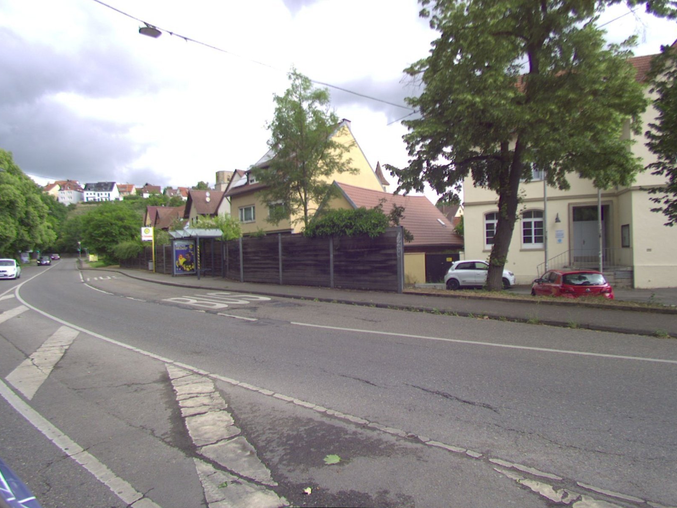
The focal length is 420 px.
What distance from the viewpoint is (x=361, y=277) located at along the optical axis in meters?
14.4

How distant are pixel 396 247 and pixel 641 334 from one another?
23.2 feet

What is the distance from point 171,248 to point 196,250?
7718 mm

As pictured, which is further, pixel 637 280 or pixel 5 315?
pixel 637 280

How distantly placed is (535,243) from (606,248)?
3922 millimetres

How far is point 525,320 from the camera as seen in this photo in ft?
28.5

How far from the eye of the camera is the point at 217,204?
2293 inches

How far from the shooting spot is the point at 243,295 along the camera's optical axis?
605 inches

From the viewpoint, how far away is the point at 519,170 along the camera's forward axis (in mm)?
13282

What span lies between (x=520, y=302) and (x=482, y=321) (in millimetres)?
2479

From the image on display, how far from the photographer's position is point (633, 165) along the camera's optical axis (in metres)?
12.6

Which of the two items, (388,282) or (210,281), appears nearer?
(388,282)

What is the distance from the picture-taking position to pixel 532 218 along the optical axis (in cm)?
2403

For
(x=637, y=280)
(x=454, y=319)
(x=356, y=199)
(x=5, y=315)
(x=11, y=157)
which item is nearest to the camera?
(x=454, y=319)

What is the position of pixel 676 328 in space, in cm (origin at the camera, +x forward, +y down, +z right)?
(723, 121, 566)

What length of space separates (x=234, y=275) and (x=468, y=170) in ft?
39.5

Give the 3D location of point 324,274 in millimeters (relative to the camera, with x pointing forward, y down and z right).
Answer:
(15692, 730, -518)

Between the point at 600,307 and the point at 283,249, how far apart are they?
11.4 metres

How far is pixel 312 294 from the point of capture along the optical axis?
14.2 meters

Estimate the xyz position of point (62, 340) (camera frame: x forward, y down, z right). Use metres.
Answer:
(7.66, 1.55, -5.09)

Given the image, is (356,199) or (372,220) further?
(356,199)

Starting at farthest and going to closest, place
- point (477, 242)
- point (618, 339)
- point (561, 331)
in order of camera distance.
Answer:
1. point (477, 242)
2. point (561, 331)
3. point (618, 339)

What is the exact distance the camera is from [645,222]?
782 inches
